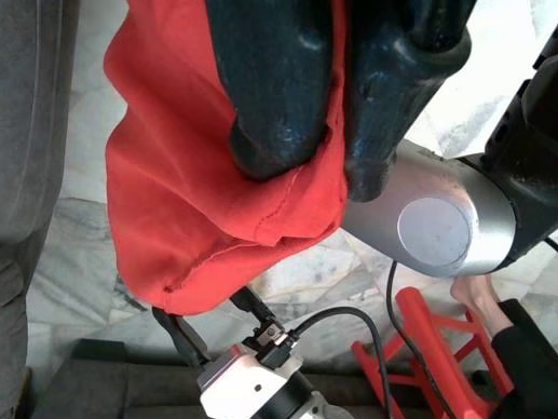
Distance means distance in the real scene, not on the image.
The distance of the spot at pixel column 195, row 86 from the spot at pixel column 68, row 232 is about 104.1 cm.
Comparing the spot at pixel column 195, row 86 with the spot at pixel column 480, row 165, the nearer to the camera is the spot at pixel column 195, row 86.
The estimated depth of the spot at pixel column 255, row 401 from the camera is 29.2 cm.
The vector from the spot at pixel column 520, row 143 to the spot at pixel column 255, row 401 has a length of 25.3 cm.
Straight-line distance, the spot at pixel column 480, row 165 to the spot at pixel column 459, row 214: 5.0 cm.
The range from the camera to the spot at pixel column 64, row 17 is 46.3 cm.
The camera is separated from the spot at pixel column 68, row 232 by 103.0 cm.
